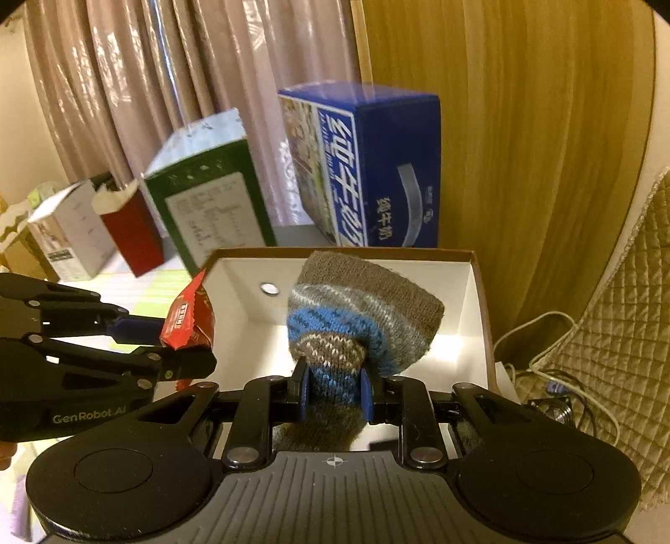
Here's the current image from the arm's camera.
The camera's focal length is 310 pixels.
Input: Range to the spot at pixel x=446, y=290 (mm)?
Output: 269mm
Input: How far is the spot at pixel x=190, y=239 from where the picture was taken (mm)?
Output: 344mm
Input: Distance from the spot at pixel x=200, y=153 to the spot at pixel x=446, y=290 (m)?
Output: 0.282m
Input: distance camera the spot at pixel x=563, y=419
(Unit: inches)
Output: 17.9in
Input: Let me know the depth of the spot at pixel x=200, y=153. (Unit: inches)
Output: 11.3in
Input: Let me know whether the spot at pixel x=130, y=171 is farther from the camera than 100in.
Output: Nope
